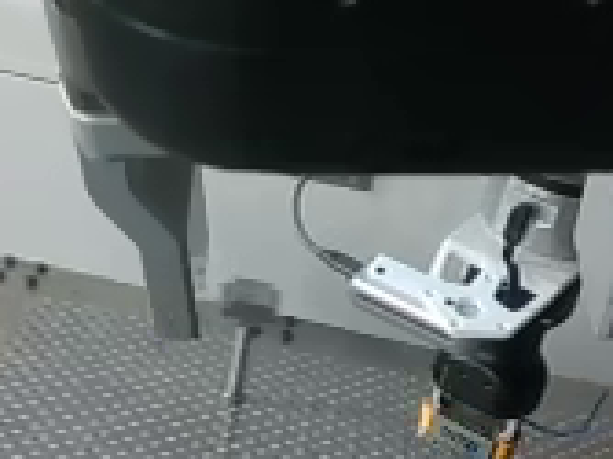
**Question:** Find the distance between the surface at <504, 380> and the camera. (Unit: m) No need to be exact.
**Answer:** 0.70 meters

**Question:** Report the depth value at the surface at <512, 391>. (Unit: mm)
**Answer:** 706 millimeters

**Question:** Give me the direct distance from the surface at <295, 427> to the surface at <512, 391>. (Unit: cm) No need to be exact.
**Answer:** 25 centimeters

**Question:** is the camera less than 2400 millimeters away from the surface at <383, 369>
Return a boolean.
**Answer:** true

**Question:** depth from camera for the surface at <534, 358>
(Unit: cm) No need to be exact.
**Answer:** 71 centimeters

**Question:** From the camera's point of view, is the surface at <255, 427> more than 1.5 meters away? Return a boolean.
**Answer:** false

